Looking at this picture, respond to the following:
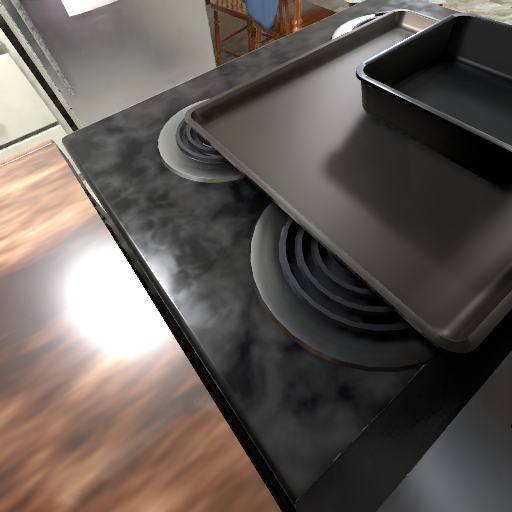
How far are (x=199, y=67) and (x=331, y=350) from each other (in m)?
1.62

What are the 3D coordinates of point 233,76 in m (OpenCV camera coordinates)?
(-0.038, -0.307, 0.477)

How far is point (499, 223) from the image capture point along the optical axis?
27.6 centimetres

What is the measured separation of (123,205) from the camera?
34.2 centimetres

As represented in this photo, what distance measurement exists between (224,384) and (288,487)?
0.08 meters

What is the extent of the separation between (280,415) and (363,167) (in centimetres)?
27.5

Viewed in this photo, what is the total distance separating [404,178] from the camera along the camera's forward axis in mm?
314

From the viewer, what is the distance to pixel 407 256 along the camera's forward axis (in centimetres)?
26.4

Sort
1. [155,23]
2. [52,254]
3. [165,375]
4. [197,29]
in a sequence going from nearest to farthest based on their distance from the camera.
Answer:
1. [165,375]
2. [52,254]
3. [155,23]
4. [197,29]

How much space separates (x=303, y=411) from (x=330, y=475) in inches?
1.65

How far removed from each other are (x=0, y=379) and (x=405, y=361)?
0.34 metres

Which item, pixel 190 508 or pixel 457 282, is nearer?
pixel 190 508

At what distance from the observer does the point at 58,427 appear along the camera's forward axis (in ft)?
0.72

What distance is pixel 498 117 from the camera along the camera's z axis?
13.79 inches

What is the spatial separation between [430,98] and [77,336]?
509 mm

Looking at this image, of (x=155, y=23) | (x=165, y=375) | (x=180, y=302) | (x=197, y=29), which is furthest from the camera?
(x=197, y=29)

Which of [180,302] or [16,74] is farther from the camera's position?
[16,74]

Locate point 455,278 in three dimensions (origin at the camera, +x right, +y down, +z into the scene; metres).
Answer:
(0.179, 0.020, 0.250)

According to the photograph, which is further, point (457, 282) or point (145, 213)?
point (145, 213)

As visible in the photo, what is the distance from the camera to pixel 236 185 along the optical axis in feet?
1.14

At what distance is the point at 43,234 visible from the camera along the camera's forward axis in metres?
0.32

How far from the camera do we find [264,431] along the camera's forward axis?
0.21 metres

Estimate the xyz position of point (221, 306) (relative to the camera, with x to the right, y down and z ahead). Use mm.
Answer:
(-33, 48, 268)
